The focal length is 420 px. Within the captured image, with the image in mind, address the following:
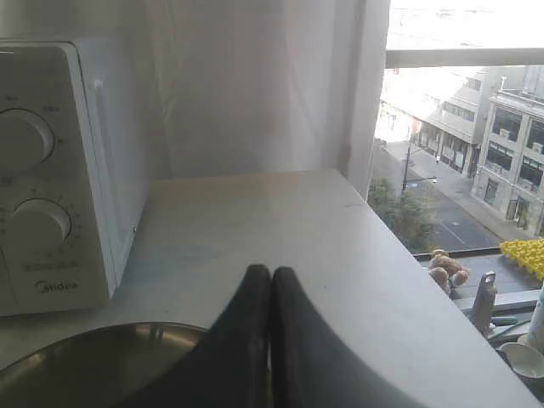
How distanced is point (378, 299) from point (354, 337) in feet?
0.20

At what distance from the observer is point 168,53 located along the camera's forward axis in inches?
26.36

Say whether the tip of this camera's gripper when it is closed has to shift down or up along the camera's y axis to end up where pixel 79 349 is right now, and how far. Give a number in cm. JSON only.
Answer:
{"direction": "down", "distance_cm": 8.5}

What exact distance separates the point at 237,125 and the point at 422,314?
466 mm

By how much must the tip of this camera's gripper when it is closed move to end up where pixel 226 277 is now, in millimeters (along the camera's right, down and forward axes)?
(-47, 65, 328)

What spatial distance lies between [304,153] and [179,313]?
1.507 feet

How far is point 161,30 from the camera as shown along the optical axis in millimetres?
653

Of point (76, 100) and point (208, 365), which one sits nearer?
point (208, 365)

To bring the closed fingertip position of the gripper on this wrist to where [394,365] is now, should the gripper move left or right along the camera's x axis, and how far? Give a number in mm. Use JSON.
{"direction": "right", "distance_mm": 97}

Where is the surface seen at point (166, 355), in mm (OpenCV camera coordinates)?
(-76, 122, 305)

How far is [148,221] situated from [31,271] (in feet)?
0.74

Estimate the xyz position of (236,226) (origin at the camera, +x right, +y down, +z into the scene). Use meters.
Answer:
(-0.046, 0.053, 0.566)

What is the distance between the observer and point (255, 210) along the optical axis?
0.61 meters

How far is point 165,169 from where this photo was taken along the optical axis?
743 mm

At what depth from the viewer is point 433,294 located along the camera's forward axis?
415mm

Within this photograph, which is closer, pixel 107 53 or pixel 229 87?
pixel 107 53

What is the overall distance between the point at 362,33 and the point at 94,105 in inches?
19.93

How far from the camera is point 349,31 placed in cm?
71.9

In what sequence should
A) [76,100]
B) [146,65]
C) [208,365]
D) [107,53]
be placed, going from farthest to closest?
1. [146,65]
2. [107,53]
3. [76,100]
4. [208,365]

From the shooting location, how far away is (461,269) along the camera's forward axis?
139.7cm

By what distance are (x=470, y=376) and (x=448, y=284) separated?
1111 millimetres

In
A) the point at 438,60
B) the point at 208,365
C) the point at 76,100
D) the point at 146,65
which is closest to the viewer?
the point at 208,365

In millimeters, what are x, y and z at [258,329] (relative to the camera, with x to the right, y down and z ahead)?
(-2, 28, 83)

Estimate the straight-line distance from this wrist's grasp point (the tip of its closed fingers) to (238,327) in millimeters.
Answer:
38

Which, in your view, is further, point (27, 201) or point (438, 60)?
point (438, 60)

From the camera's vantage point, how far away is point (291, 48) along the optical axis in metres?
0.71

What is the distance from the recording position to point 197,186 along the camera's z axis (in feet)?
2.35
